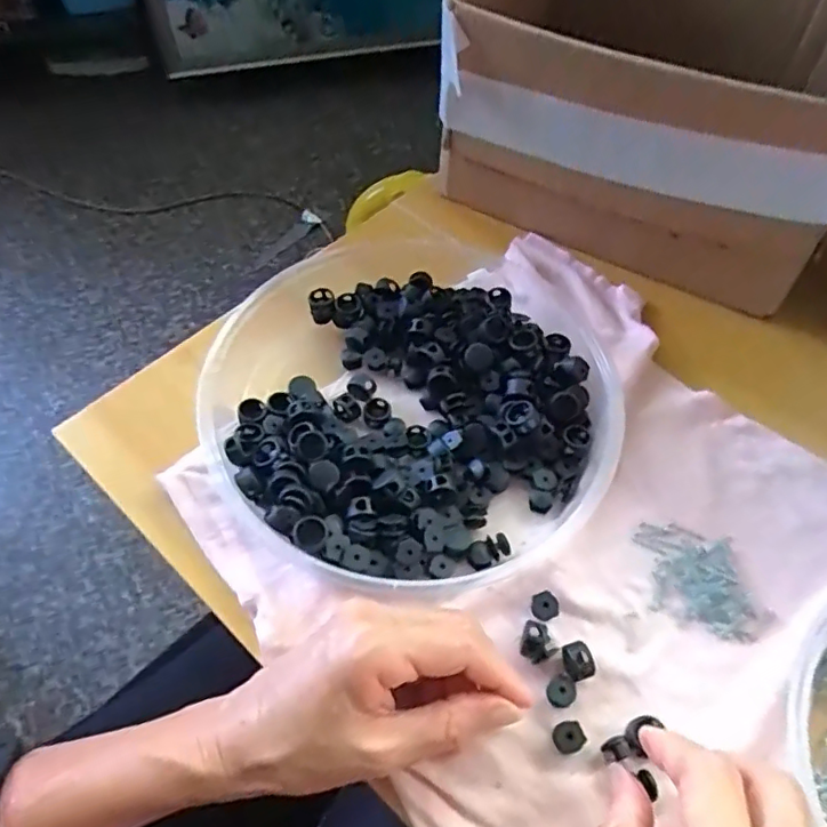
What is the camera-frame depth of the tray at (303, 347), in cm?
39.1
